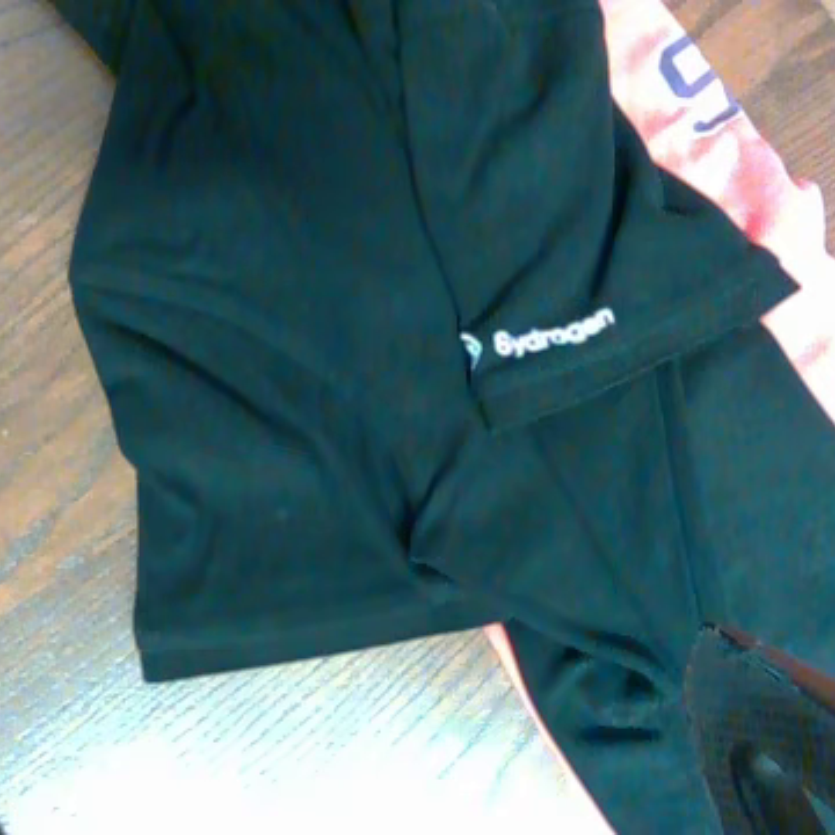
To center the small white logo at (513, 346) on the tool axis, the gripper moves 0.081 metres right and 0.029 metres down.
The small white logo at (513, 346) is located 0.231 metres from the end effector's fingertips.
